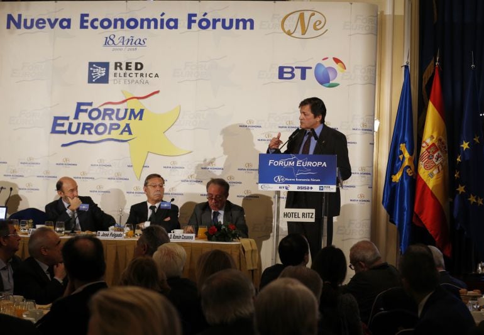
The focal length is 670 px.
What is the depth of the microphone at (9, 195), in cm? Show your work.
Edge pixels: (12, 187), (5, 206)
Actual span across the line of sight ≈ 26.7 cm
Span in the image = √((12 - 5)² + (206 - 187)²) = 20 px
Distance = focal length × actual span / span in the image = 670 × 26.7 / 20 = 894.5 cm
